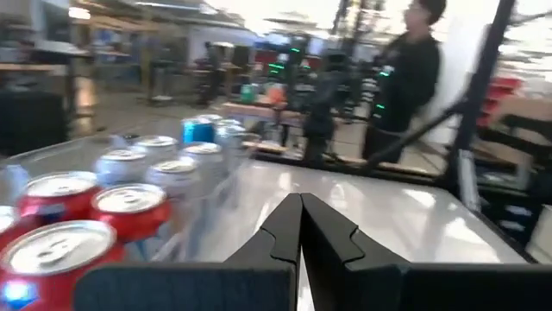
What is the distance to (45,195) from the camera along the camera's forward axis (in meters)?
0.228

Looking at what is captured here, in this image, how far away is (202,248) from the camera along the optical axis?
0.380 metres

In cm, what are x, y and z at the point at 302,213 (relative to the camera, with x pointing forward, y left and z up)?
(8.6, -0.7, -1.7)

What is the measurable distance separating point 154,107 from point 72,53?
4.084ft

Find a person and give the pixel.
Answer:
(405, 78)

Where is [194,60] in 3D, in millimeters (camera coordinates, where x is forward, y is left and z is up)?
(4291, 1290, 1515)

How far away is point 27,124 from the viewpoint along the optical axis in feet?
9.394

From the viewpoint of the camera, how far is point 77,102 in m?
3.806

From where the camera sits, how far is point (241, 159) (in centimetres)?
46.9

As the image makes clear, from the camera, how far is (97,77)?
4.129 meters

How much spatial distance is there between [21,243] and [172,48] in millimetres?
4701

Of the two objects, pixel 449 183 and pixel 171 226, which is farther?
pixel 449 183

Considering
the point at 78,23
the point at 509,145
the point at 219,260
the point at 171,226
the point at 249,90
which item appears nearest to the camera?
the point at 171,226

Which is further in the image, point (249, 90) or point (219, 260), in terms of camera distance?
point (249, 90)

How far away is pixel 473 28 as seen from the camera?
2958 millimetres

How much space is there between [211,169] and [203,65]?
430.1 centimetres

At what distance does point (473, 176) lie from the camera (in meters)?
0.681

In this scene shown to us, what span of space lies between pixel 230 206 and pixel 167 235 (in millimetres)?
251
